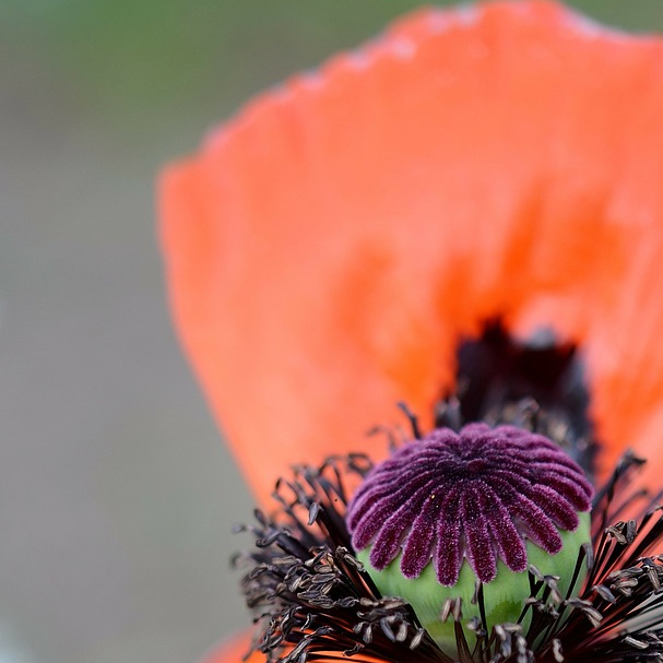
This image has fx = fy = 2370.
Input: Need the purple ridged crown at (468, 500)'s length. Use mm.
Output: 23mm
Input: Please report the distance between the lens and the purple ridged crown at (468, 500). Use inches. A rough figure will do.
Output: 9in
